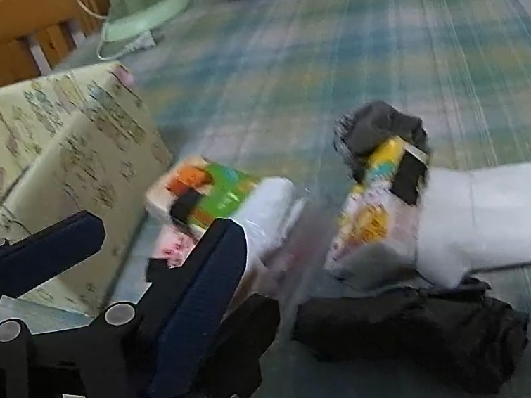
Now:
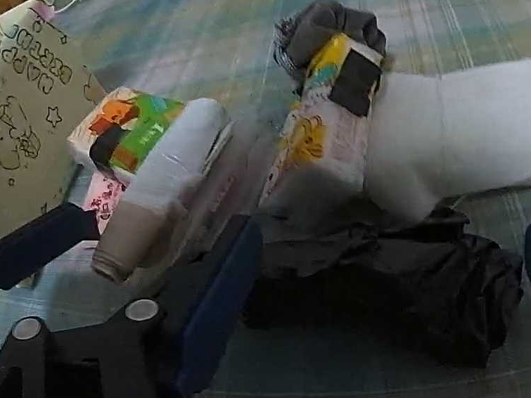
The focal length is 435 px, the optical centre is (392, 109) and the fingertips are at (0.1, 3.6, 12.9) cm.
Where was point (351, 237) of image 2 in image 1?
[406, 296]
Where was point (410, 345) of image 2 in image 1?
[441, 377]
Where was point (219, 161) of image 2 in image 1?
[292, 230]
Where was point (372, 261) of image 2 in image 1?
[420, 314]
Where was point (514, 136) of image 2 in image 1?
[527, 224]
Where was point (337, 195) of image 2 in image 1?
[392, 265]
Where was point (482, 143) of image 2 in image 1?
[503, 229]
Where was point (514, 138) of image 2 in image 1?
[527, 226]
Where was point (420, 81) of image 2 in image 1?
[455, 176]
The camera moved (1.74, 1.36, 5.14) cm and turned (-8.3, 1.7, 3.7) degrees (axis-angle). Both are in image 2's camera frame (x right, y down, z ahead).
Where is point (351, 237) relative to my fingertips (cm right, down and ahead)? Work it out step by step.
Match in image 1: (406, 296)
Lens distortion: too large to triangulate
Estimated depth ≈ 13.1 cm
Right of the camera ≈ -1.3 cm
Down from the camera ≈ 4.0 cm
Offset = (right, down, depth) − fingertips = (-1.3, 4.0, 13.1) − (0.1, 3.6, 12.9) = (-1.4, 0.4, 0.2) cm
Would the fingertips close on that exact spot? yes
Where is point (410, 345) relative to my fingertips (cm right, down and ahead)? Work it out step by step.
Match in image 1: (441, 377)
Lens distortion: too large to triangulate
Estimated depth ≈ 12.9 cm
Right of the camera ≈ 0.6 cm
Down from the camera ≈ 7.8 cm
Offset = (right, down, depth) − fingertips = (0.6, 7.8, 12.9) − (0.1, 3.6, 12.9) = (0.5, 4.2, 0.0) cm
Would the fingertips close on that exact spot? no
